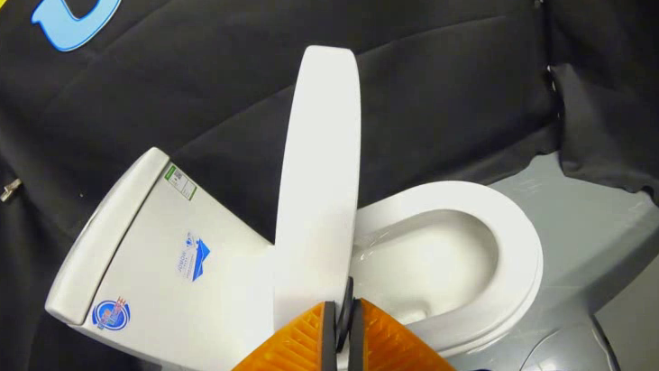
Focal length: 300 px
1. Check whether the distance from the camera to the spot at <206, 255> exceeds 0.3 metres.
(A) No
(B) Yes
B
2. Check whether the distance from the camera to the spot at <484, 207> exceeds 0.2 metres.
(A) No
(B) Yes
B
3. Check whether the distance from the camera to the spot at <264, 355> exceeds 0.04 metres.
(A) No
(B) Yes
B
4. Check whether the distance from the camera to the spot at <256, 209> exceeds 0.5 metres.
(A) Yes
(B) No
A
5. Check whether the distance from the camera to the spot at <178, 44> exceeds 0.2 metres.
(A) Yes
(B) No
A
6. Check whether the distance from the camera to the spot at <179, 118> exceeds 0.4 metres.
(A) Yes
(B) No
A
